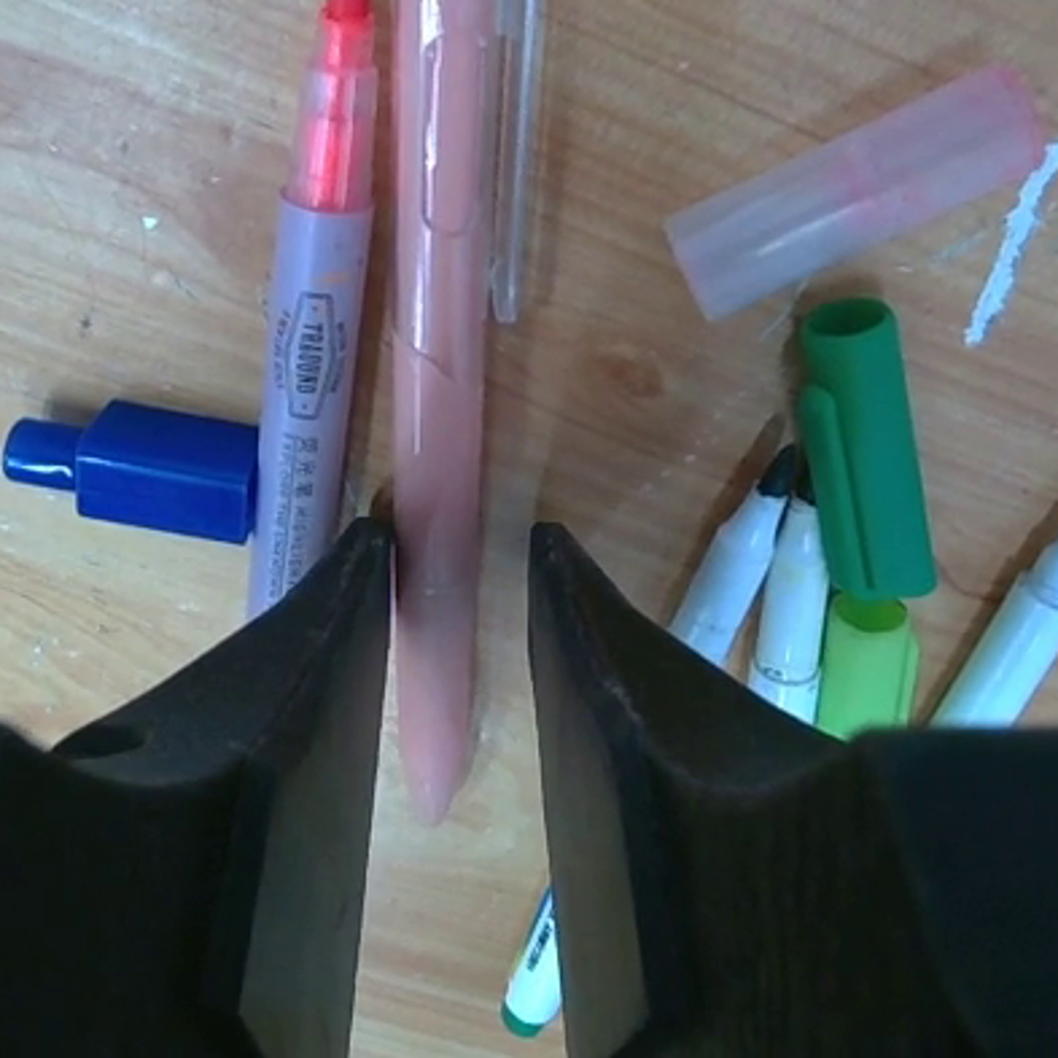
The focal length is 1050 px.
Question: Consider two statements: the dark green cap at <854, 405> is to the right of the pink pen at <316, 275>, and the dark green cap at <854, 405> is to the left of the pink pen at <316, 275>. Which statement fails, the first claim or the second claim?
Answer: the second claim

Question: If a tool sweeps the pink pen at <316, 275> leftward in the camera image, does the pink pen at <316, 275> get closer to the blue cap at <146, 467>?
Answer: yes

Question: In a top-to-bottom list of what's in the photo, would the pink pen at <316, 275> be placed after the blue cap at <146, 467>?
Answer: no

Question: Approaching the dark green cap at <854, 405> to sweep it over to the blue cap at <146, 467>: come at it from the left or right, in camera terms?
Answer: right

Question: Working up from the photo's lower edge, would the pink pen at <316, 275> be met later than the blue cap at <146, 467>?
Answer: yes

